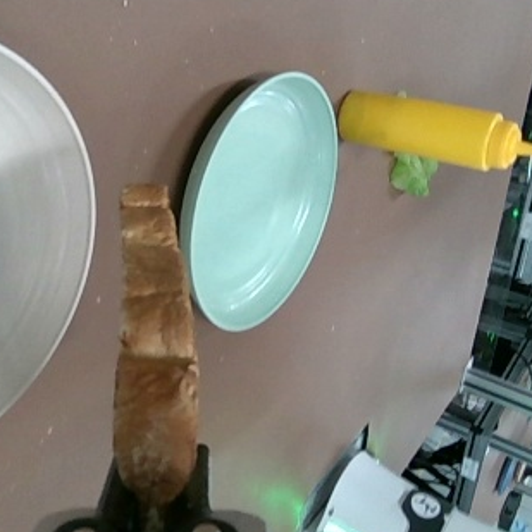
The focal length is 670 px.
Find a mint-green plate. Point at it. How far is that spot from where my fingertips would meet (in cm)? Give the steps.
Where the fingertips would meet: pixel (159, 481), depth: about 16.4 cm
Mint-green plate: pixel (259, 191), depth: about 53.4 cm
Forward = object depth - fingertip depth = 53.4 - 16.4 = 37.0 cm
Right of the fingertips: about 5.6 cm
Down from the fingertips: about -9.2 cm
Distance = sqrt(forward^2 + right^2 + down^2) = sqrt(37.0^2 + 5.6^2 + (-9.2)^2) = 38.5 cm
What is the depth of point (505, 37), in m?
1.04
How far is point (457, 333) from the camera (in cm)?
133.2
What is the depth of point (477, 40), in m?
0.93
